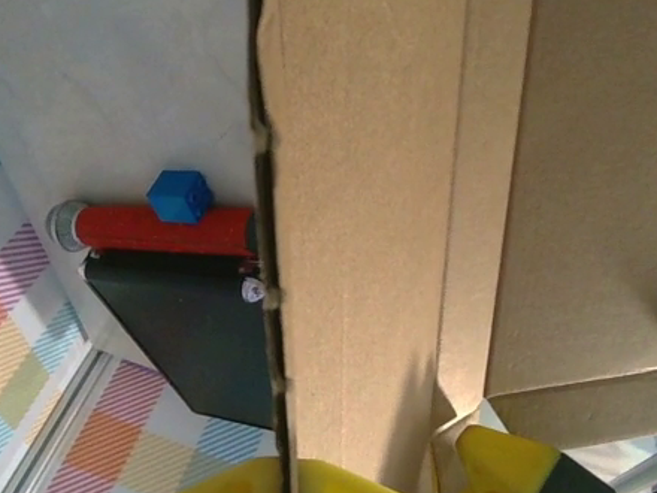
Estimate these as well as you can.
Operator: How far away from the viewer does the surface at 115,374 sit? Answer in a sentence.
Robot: The depth is 91.7 cm.
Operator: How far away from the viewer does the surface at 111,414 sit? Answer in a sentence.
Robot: The depth is 87.7 cm.
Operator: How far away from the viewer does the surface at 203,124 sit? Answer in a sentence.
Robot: The depth is 44.2 cm.
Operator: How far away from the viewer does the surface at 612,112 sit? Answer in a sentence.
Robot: The depth is 22.1 cm.
